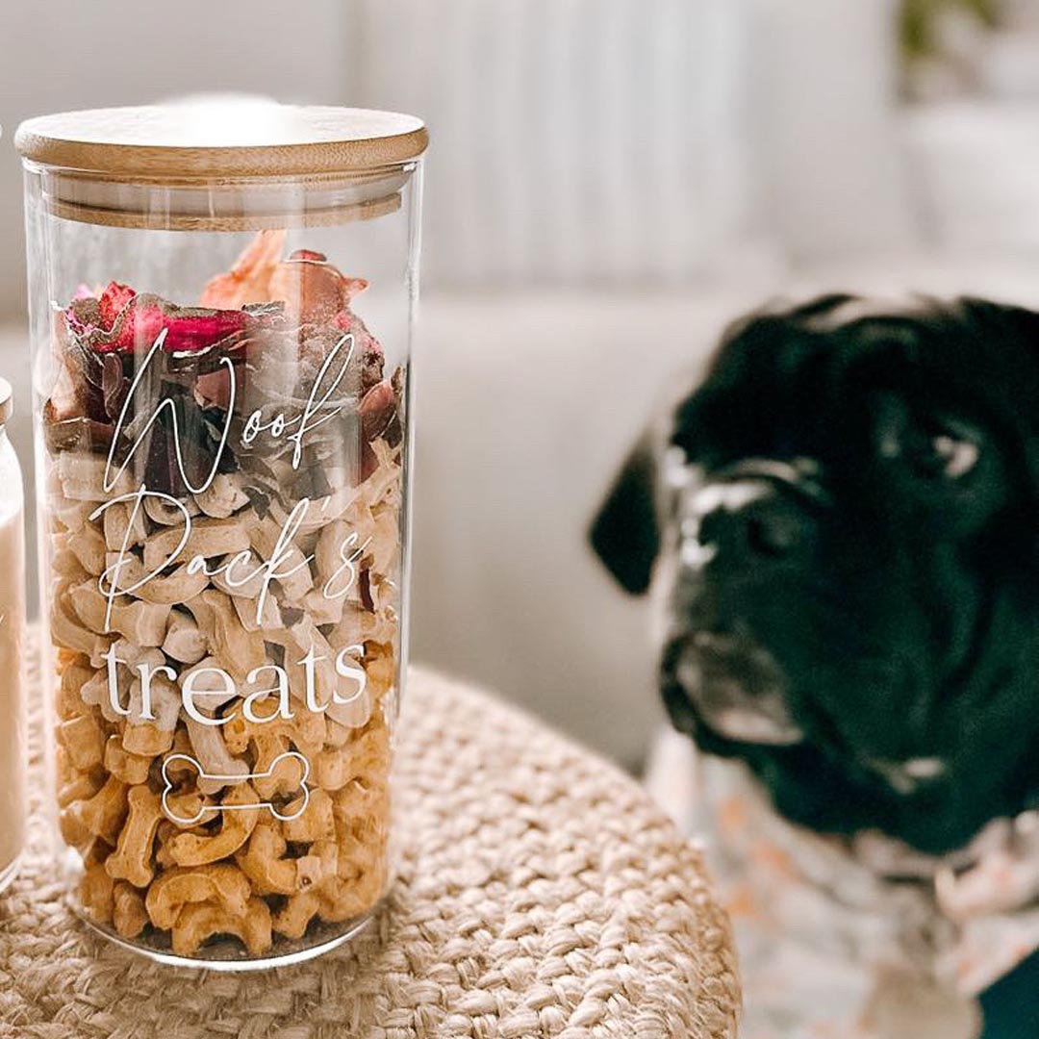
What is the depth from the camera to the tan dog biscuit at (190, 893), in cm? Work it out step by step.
Edges: (145, 904), (250, 885)
Actual size across the line of sight ≈ 4.2 cm
Apparent size = √((250 - 145)² + (904 - 885)²) = 107 px
Focal length ≈ 1410 px
Distance = focal length × actual size / apparent size = 1410 × 4.2 / 107 = 55.3 cm
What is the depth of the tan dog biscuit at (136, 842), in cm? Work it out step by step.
Edges: (145, 784), (115, 879)
Actual size across the line of sight ≈ 3.9 cm
Apparent size = √((145 - 115)² + (879 - 784)²) = 100 px
Distance = focal length × actual size / apparent size = 1410 × 3.9 / 100 = 55.0 cm
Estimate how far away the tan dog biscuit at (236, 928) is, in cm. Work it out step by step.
Edges: (172, 931), (271, 931)
Actual size across the line of sight ≈ 4.0 cm
Apparent size = 271 - 172 = 99 px
Distance = focal length × actual size / apparent size = 1410 × 4.0 / 99 = 57.0 cm
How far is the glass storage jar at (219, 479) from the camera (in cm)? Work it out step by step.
Edges: (219, 97), (219, 970)
Actual size across the line of sight ≈ 32.8 cm
Apparent size = 970 - 97 = 873 px
Distance = focal length × actual size / apparent size = 1410 × 32.8 / 873 = 53.0 cm
